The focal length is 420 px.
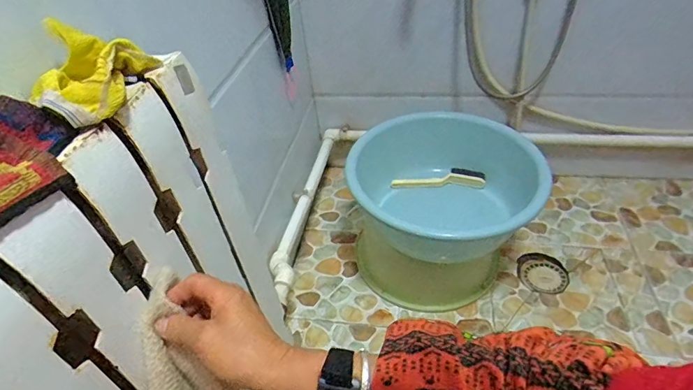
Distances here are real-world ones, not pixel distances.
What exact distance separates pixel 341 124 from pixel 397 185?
1.107ft

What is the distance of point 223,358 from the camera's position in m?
0.352

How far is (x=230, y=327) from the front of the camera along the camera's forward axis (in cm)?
36.5

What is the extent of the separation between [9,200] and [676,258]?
1376 millimetres

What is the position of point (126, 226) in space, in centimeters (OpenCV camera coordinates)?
(-18.9, 2.7, 35.9)

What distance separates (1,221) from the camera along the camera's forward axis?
0.845ft

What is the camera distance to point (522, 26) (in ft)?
3.536

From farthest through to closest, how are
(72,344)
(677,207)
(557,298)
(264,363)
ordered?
(677,207)
(557,298)
(264,363)
(72,344)

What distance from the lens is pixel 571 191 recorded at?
1.300 meters

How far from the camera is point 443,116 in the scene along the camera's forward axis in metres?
1.066

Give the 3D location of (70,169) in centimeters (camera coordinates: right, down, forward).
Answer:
(-20.3, -1.9, 30.7)

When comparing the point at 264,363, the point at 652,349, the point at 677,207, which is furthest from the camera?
the point at 677,207

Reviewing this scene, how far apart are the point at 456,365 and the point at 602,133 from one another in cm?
117.1

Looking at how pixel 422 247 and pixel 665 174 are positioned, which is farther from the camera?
pixel 665 174

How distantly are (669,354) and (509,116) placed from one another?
68.1 centimetres

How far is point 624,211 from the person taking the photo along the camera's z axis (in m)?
1.223

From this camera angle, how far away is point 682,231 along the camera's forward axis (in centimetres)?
116.6

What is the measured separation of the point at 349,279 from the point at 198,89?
72.5 centimetres

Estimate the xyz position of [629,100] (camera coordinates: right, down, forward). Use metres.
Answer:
(0.840, -0.281, 1.239)

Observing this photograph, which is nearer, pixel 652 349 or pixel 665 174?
pixel 652 349

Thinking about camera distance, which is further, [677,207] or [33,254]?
[677,207]

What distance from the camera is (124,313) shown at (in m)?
0.356

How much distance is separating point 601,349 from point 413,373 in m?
0.144
